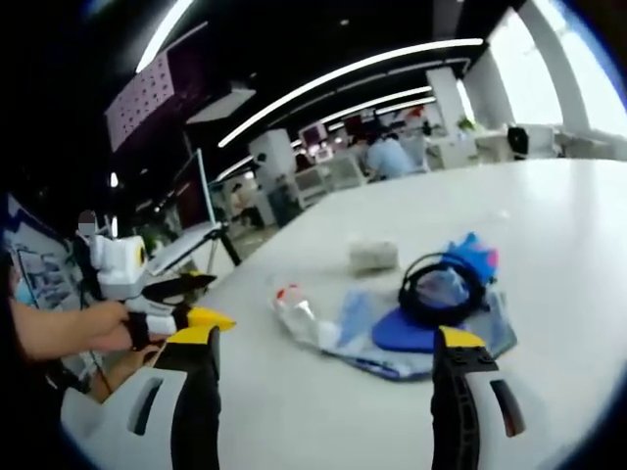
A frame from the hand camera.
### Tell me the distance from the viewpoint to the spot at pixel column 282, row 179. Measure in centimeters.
The depth is 379.5 centimeters.

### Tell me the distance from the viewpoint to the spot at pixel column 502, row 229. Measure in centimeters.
The depth is 29.5 centimeters.

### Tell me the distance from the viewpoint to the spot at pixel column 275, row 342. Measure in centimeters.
The depth is 27.5 centimeters.

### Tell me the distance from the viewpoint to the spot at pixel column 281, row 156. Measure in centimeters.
The depth is 487.1 centimeters.

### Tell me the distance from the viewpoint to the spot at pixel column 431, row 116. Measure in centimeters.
The depth is 420.6 centimeters.

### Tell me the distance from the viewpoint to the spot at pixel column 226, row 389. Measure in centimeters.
The depth is 20.6 centimeters.

